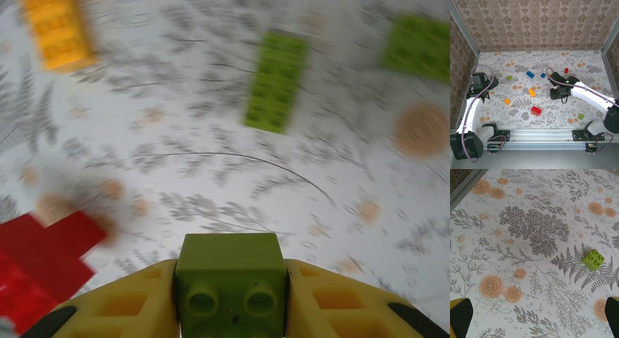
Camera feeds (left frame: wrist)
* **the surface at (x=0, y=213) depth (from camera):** 23.8 cm
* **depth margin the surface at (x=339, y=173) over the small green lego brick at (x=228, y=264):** 12.4 cm
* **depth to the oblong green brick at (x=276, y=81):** 18.8 cm
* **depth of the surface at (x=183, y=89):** 20.3 cm
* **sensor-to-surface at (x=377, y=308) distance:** 6.0 cm
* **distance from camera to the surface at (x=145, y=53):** 20.1 cm
